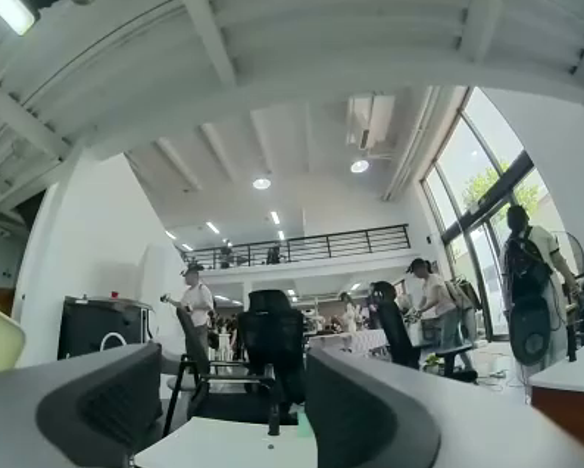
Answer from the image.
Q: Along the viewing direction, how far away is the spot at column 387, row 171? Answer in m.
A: Measured from the camera, the spot at column 387, row 171 is 6.96 m away.
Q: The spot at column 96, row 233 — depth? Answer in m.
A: The estimated depth of the spot at column 96, row 233 from the camera is 2.03 m.
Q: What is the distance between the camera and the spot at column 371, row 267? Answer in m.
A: From the lens, the spot at column 371, row 267 is about 6.42 m away.
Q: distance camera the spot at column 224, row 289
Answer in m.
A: From where the picture was taken, the spot at column 224, row 289 is about 6.49 m away.
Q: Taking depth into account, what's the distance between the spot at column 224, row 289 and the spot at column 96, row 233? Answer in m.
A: Measured in 3D, the distance from the spot at column 224, row 289 to the spot at column 96, row 233 is 4.80 m.
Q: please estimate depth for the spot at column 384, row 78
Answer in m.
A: The camera is separated from the spot at column 384, row 78 by 1.33 m.
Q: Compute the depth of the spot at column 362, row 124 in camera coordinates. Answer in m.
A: The camera is separated from the spot at column 362, row 124 by 4.62 m.
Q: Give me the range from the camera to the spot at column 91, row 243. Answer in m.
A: Along the camera's viewing axis, the spot at column 91, row 243 is 1.93 m out.
